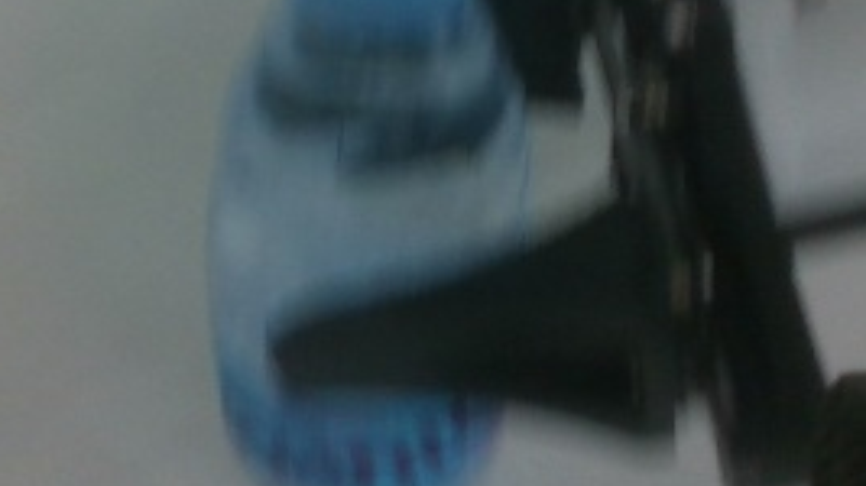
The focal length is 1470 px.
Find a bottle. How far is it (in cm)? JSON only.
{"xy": [374, 150], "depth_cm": 27.5}
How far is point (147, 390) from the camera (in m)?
0.39
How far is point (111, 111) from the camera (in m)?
0.45
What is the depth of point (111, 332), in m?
0.40
